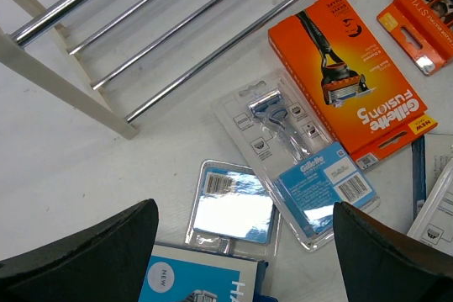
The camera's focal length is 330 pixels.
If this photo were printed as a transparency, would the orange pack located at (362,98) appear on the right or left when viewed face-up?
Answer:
right
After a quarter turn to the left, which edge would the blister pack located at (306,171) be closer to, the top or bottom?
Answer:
top
